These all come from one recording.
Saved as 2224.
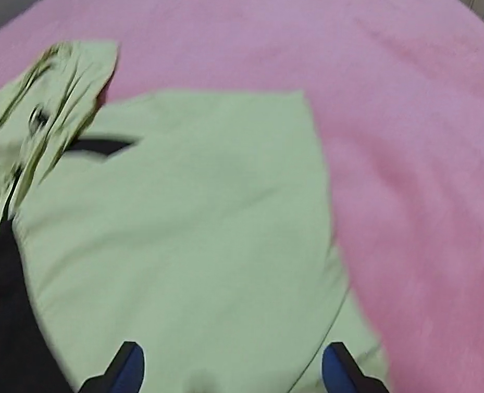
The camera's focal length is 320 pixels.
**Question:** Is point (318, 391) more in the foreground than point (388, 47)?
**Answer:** Yes.

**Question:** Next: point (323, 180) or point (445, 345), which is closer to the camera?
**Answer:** Point (445, 345).

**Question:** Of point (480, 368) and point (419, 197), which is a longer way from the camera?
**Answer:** Point (419, 197).

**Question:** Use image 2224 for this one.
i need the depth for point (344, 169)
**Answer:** 8.5 inches.

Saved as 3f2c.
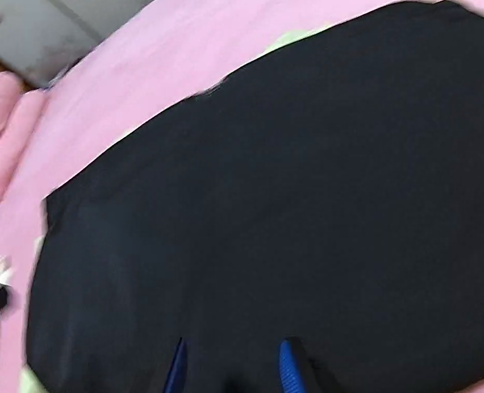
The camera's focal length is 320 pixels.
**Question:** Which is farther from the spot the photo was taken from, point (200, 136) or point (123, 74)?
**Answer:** Point (123, 74).

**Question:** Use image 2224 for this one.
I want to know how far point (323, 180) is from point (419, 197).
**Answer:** 2.7 inches.

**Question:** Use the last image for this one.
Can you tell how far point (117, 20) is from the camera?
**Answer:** 66.6 inches.

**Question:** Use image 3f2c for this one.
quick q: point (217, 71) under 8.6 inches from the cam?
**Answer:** No.

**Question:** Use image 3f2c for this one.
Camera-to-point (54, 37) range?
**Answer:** 65.3 inches.

